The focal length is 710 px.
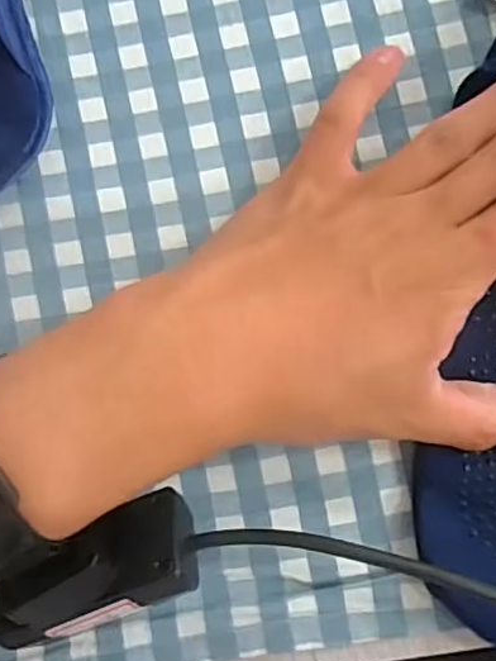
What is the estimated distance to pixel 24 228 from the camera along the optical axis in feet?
0.890

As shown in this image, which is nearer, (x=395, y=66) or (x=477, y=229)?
(x=477, y=229)

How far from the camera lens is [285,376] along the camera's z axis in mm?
209

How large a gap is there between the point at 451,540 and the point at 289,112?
0.169 metres

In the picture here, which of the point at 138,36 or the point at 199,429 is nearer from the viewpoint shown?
the point at 199,429

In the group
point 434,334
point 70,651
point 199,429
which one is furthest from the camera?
point 70,651

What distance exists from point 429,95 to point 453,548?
0.551 feet

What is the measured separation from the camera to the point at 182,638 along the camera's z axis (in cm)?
26.1

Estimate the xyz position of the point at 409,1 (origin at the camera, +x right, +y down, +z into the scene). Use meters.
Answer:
(0.063, -0.128, 0.277)

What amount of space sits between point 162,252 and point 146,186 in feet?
0.089

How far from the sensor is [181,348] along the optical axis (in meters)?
0.198

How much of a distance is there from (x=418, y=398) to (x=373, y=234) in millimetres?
54

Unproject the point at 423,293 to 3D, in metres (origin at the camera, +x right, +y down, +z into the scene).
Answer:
(0.055, -0.012, 0.229)

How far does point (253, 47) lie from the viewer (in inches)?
10.84

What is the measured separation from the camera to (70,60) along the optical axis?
10.76 inches

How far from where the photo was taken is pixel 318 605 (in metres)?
0.262

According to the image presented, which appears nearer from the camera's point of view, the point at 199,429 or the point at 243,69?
the point at 199,429

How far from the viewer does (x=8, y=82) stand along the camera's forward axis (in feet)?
0.861

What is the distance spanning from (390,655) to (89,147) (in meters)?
0.221

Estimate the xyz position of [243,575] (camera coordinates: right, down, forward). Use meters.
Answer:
(-0.002, 0.089, 0.263)

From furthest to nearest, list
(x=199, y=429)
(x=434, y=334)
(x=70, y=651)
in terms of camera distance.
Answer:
(x=70, y=651) → (x=434, y=334) → (x=199, y=429)

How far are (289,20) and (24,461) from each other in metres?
0.196

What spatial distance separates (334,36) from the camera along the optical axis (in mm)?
276
